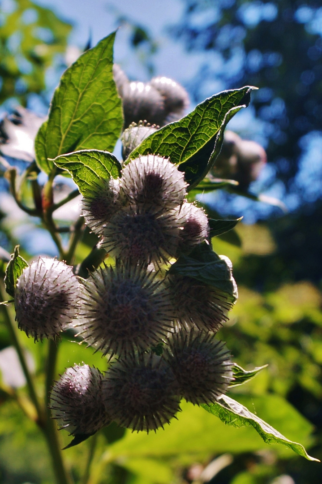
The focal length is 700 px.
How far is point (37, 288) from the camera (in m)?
0.191
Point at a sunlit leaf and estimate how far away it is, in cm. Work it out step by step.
Pixel: (84, 106)
Edges: (47, 171), (113, 32)
Span in pixels = sqrt((113 - 47)^2 + (171 - 32)^2) = 154 px
True span: about 5.1 cm
Distance from the camera = focal length * true span / span in pixels = 700 * 5.1 / 154 = 23.2 cm
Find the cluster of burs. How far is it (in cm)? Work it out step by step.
Pixel: (133, 307)
Edges: (123, 425), (126, 133)
Span in pixels = sqrt((126 - 123)^2 + (425 - 133)^2) = 292 px
True span: about 8.0 cm
Distance from the camera = focal length * true span / span in pixels = 700 * 8.0 / 292 = 19.2 cm
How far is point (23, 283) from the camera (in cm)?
19.2
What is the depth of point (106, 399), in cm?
18.7
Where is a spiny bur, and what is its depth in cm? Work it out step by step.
Pixel: (124, 310)
Edges: (78, 321), (168, 300)
Span in pixels = sqrt((168 - 78)^2 + (321 - 300)^2) = 92 px
True span: about 2.5 cm
Distance from the camera = focal length * true span / span in pixels = 700 * 2.5 / 92 = 19.0 cm
